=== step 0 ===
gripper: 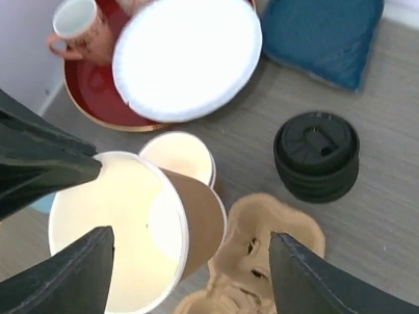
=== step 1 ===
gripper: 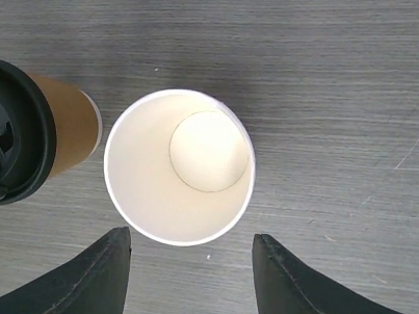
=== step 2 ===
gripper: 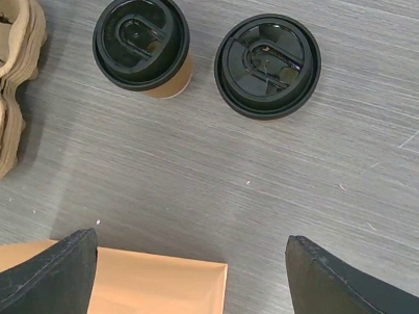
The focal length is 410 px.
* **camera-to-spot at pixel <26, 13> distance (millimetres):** 416
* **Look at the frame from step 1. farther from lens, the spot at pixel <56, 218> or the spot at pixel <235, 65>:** spot at pixel <56, 218>
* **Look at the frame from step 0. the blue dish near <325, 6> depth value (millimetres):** 536
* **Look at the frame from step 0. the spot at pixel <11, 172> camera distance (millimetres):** 175
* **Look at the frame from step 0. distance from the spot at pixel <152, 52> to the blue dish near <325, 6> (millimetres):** 241
